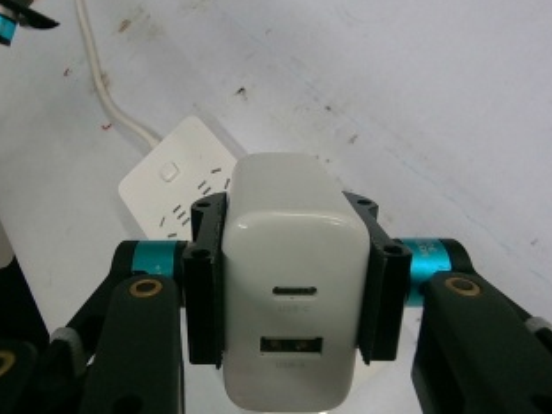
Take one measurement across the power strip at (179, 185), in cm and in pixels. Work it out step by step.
True span: about 8.5 cm
Opposite edges: (140, 225), (221, 143)
Span in pixels = sqrt((221 - 140)^2 + (225 - 143)^2) = 115 px
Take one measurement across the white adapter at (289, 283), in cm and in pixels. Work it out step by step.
True span: about 2.9 cm
Opposite edges: (225, 283), (363, 283)
Span in pixels = 363 - 225 = 138 px
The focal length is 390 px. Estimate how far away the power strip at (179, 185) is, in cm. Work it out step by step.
Depth = focal length * true span / span in pixels = 390 * 8.5 / 115 = 28.8 cm
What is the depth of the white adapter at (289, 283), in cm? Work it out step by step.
Depth = focal length * true span / span in pixels = 390 * 2.9 / 138 = 8.2 cm
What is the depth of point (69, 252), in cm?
34.1
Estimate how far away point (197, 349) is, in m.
0.081
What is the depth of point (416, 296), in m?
0.082
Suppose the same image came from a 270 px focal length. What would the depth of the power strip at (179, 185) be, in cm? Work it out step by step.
Depth = focal length * true span / span in pixels = 270 * 8.5 / 115 = 20.0 cm
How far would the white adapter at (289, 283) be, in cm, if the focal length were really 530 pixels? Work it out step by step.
Depth = focal length * true span / span in pixels = 530 * 2.9 / 138 = 11.1 cm
